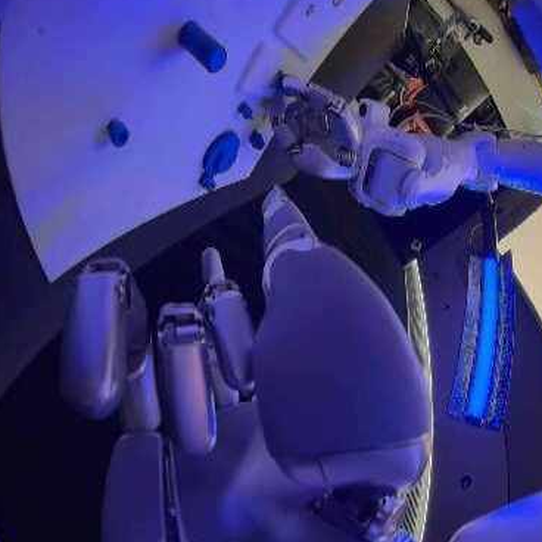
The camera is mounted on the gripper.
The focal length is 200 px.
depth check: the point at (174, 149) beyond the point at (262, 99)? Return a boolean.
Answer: False
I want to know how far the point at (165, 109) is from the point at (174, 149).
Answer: 5 centimeters
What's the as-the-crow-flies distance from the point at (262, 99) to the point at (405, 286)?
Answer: 261 centimeters
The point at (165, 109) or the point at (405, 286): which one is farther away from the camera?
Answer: The point at (405, 286)
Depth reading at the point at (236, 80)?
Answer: 18 centimeters
